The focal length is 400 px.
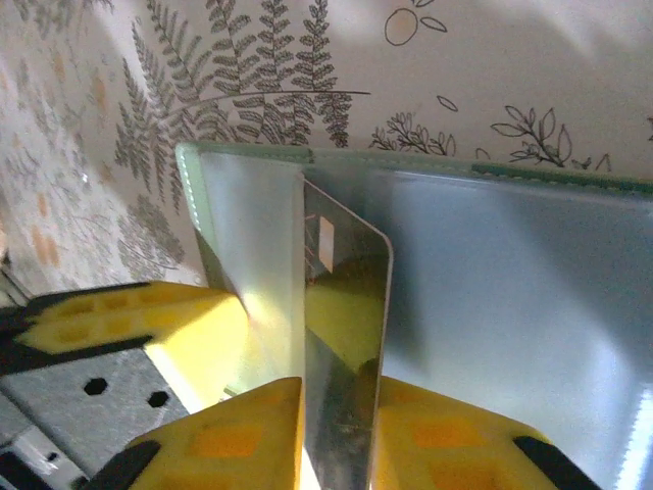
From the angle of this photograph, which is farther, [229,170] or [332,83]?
[229,170]

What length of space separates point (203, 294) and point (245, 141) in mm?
56

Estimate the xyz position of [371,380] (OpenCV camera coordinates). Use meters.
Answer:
(0.009, 0.028, 0.082)

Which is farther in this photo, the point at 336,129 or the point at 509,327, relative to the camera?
the point at 336,129

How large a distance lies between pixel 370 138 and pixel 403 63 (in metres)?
0.019

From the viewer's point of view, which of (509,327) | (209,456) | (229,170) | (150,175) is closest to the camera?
(209,456)

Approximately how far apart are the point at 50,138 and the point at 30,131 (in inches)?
1.87

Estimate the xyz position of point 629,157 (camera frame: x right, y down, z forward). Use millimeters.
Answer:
(52, -15, 68)

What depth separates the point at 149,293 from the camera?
0.144m

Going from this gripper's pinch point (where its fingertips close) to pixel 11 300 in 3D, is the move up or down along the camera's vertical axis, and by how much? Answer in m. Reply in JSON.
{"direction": "down", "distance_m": 0.037}

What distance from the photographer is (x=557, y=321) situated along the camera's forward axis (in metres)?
0.076

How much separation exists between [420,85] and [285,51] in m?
0.046

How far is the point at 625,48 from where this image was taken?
0.066 meters

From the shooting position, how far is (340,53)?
0.338 feet

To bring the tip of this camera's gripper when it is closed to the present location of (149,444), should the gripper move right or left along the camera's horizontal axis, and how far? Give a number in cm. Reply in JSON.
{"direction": "left", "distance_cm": 3.0}

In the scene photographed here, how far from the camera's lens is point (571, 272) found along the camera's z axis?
7.3cm

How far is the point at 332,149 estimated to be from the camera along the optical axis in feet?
0.363

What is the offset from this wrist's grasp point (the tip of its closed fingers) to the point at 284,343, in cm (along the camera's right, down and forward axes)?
(-1.7, -0.2, 4.3)

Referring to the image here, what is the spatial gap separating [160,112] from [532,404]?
0.168 metres

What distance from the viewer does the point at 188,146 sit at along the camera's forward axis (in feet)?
0.500

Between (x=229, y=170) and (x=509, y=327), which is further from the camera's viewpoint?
(x=229, y=170)

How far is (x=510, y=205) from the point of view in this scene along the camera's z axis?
0.254 ft

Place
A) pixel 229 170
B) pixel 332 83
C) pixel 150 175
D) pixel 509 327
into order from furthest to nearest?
pixel 150 175
pixel 229 170
pixel 332 83
pixel 509 327

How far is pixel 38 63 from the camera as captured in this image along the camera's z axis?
25.9 cm

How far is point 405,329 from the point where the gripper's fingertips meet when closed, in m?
0.024

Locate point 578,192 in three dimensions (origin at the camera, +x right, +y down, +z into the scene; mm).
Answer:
(44, -9, 71)

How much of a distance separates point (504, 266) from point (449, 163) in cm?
2.6
